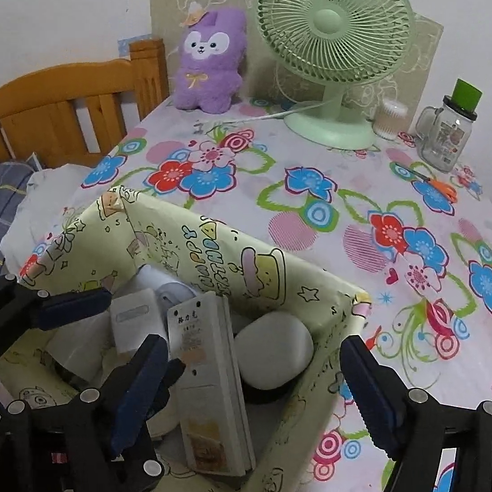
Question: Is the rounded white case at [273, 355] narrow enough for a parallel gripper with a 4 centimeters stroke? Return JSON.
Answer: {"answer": false}

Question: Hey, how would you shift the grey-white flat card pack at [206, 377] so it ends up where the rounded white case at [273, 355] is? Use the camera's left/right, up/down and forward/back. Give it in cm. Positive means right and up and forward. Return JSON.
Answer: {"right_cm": 4.2, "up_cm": 1.1, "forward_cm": 1.3}

